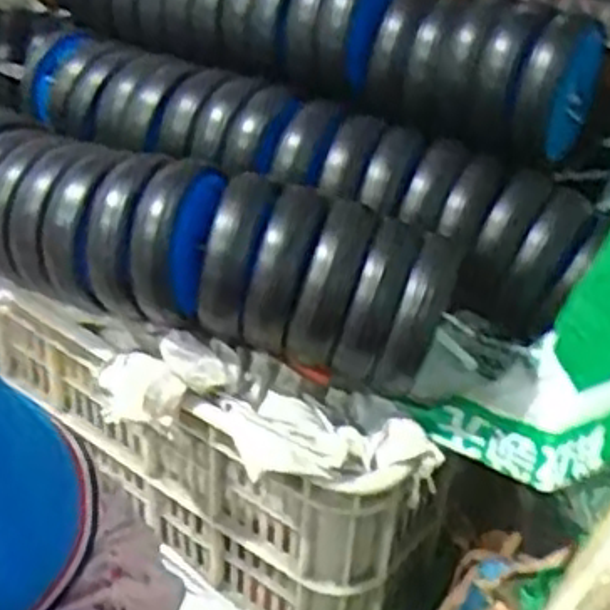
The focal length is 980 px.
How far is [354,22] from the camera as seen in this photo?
0.931 metres

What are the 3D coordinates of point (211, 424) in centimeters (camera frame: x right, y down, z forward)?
(-7.5, 9.7, 79.3)

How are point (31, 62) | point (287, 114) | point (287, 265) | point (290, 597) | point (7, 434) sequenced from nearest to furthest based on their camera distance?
point (7, 434), point (287, 265), point (290, 597), point (287, 114), point (31, 62)

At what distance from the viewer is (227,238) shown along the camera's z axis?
77.9 cm

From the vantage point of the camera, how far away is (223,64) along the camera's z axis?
95.6 centimetres

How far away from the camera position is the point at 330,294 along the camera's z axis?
74.9 centimetres

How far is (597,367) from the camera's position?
769 millimetres

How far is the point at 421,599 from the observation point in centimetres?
91.3

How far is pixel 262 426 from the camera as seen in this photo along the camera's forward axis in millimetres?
766

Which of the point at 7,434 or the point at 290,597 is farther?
the point at 290,597

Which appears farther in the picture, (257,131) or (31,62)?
(31,62)

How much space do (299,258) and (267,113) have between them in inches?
9.07

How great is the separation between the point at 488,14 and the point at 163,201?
0.350m

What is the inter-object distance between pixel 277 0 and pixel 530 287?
1.217 ft

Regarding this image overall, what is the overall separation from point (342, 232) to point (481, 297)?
0.169 meters

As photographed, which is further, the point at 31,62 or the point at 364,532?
the point at 31,62

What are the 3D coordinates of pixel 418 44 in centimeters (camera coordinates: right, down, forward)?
(10.4, -24.0, 91.2)

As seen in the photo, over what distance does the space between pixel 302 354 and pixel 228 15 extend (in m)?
0.384

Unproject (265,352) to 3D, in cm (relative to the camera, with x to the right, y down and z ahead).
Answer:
(-3.2, 3.9, 80.1)

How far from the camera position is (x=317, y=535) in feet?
2.554

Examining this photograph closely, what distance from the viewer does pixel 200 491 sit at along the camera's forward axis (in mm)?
862

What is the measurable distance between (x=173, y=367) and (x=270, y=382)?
80mm

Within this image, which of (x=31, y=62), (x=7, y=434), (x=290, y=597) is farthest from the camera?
(x=31, y=62)
